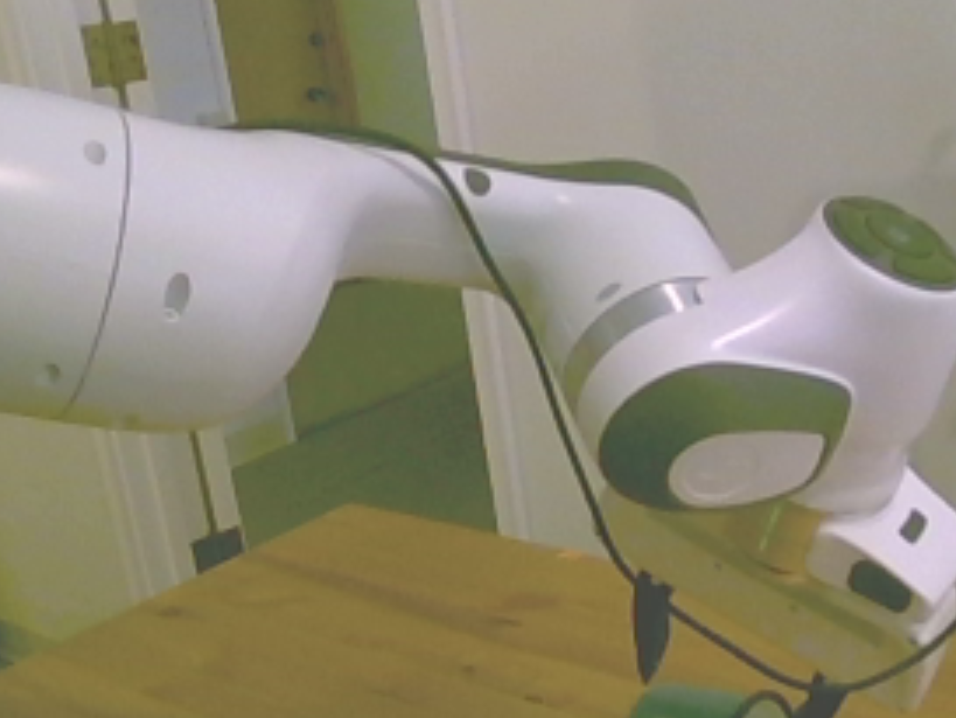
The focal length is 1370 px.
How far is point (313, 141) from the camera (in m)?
0.534
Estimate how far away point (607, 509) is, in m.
0.748
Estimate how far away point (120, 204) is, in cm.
42.2
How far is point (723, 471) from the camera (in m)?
0.570
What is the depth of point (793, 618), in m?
0.711
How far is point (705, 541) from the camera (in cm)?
72.2
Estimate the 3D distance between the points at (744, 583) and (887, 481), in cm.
11.5
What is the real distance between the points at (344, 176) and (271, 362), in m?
0.095
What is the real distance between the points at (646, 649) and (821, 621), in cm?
13.3
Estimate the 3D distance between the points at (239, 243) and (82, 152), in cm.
5.5
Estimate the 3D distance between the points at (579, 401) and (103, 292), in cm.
22.8
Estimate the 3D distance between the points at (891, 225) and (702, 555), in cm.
22.2
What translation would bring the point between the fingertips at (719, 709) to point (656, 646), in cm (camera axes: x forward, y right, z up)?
-1.4, -3.8, 4.0
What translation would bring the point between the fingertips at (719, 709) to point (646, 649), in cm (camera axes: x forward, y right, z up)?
-0.7, -4.4, 3.6
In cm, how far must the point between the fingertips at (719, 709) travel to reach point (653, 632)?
6.6
